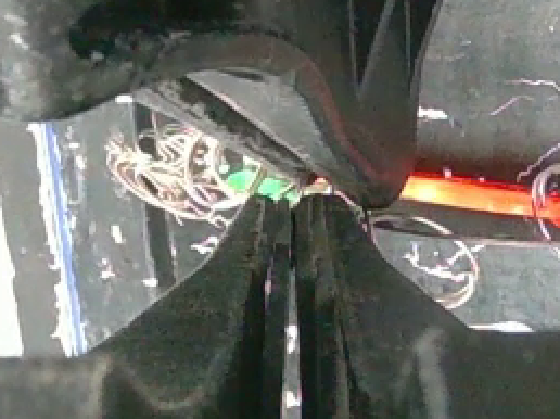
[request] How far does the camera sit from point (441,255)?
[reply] I'd say 26.2cm.
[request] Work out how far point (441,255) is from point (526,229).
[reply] Approximately 4.0cm.
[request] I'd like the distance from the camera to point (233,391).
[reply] Around 7.4cm.
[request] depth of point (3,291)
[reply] It's roughly 46.7cm from the lens.
